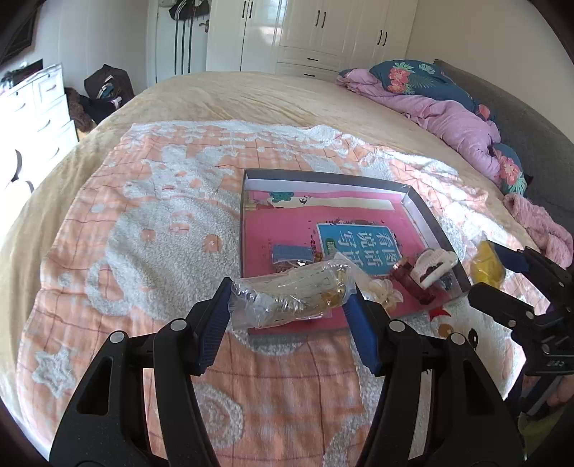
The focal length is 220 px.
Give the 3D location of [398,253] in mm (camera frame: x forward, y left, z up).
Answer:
(291, -162, -35)

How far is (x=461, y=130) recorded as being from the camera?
30.60 inches

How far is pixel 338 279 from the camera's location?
4.32 inches

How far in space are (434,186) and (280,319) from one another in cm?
51.8

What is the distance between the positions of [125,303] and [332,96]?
1177mm

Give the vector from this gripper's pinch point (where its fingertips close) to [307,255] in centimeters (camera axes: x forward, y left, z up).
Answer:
(9.6, -2.1, 0.8)

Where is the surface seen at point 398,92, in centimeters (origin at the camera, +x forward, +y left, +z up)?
(102.8, -67.6, 82.8)

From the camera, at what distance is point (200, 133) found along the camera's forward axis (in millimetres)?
448

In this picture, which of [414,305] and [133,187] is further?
[133,187]

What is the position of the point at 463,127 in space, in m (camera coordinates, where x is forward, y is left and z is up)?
(0.761, -0.895, 0.513)

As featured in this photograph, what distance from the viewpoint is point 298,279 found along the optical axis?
11.0 cm

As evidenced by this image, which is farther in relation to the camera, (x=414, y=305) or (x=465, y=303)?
(x=465, y=303)

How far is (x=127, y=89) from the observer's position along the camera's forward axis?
4.153ft

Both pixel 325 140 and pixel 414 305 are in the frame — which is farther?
pixel 325 140

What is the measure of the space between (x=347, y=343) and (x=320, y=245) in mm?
124

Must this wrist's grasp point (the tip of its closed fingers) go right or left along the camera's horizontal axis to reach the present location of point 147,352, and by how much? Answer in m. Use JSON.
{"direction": "left", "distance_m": 0.052}

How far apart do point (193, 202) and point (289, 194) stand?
0.470ft

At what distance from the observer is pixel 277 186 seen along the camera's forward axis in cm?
33.0

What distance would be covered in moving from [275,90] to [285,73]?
1644mm

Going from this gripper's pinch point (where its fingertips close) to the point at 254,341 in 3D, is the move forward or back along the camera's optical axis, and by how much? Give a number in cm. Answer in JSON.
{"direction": "forward", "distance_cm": 5.5}

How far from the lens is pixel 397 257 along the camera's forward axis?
28.7 centimetres

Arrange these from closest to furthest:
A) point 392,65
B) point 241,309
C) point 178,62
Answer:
point 241,309 < point 392,65 < point 178,62

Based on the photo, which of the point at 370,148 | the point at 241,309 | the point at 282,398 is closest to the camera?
the point at 241,309

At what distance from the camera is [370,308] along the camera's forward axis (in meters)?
0.088

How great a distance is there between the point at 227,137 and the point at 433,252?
0.441 m

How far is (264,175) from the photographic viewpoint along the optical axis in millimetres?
314

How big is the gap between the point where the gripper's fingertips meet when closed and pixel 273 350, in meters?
0.094
